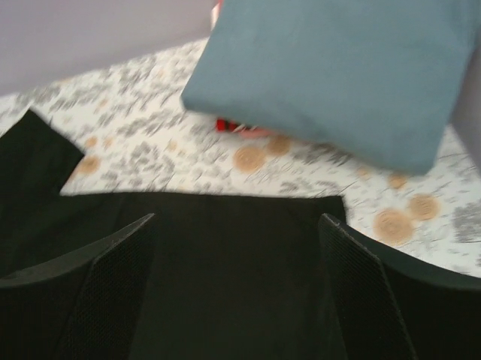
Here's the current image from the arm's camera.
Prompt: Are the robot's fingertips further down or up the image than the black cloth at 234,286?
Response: up

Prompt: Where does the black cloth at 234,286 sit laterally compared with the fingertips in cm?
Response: 0.5 cm to the left

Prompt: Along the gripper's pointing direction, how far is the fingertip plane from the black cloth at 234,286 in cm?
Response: 3.6 cm

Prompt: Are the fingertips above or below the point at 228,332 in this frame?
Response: above

